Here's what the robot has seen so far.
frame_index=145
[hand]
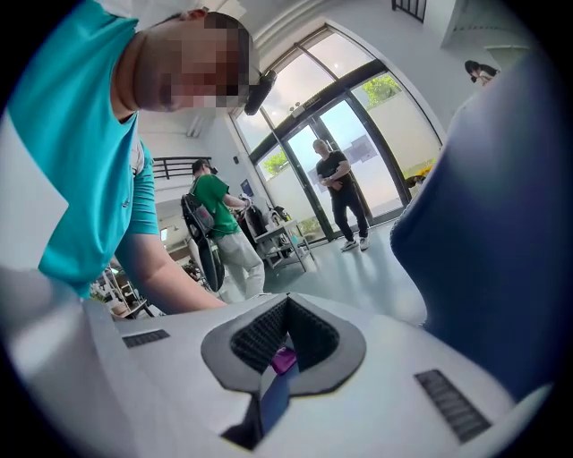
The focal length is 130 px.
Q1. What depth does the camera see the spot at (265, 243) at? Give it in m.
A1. 2.38 m

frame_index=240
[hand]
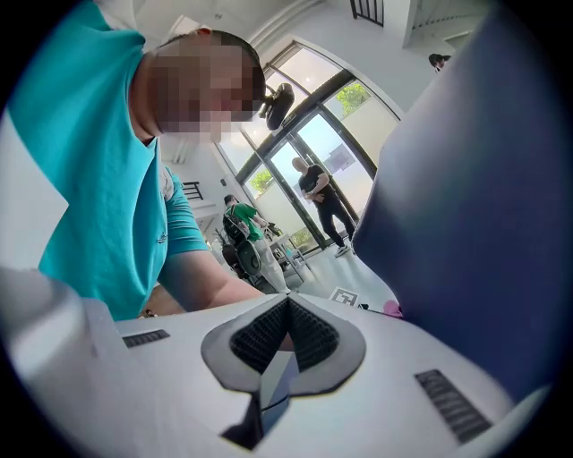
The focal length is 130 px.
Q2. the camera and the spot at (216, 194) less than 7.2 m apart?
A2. yes

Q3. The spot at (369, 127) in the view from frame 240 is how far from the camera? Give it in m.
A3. 1.84 m

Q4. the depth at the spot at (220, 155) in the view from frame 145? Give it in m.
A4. 3.28 m

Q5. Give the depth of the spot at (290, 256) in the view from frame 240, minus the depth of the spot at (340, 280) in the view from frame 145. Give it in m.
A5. 0.72 m

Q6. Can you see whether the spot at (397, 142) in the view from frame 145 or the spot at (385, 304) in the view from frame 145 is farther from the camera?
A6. the spot at (397, 142) in the view from frame 145

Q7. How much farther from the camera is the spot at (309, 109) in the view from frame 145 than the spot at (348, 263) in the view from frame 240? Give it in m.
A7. 0.45 m

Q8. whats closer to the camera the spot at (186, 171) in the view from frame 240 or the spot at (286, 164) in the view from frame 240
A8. the spot at (286, 164) in the view from frame 240

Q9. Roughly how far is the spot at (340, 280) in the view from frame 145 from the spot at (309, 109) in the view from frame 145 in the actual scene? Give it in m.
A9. 2.92 m

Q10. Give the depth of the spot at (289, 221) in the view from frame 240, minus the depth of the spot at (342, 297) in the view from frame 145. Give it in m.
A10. 2.01 m

